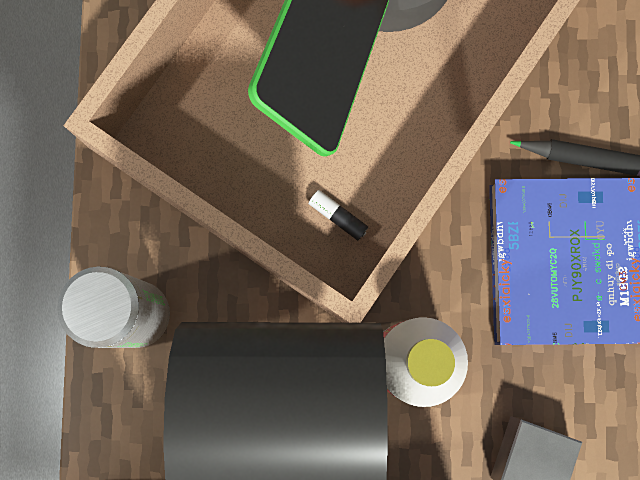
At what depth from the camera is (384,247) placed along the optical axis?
0.73 metres

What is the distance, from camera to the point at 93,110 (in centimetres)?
67.0

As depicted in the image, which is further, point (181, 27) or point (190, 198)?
point (181, 27)

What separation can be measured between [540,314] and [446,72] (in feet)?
0.69

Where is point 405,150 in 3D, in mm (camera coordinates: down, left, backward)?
(-72, -69, -739)

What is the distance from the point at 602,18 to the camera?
0.76 metres

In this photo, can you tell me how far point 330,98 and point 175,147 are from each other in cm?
16.3

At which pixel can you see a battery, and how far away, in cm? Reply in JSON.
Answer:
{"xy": [338, 215], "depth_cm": 71.9}

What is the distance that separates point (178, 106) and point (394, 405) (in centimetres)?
29.7

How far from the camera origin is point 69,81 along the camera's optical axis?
1641mm

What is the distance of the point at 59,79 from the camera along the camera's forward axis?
5.385 feet

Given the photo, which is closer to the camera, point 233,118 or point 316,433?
point 316,433

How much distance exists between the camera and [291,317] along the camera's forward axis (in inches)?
28.59

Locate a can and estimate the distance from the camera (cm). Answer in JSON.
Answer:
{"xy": [112, 309], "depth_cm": 59.3}

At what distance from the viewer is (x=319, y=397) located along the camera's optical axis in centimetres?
44.0

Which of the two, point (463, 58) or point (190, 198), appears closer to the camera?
point (190, 198)

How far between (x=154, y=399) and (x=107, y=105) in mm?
231

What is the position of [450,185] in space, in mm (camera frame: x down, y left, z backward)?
(-40, -95, -663)

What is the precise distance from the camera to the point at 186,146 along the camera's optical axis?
74.0 centimetres
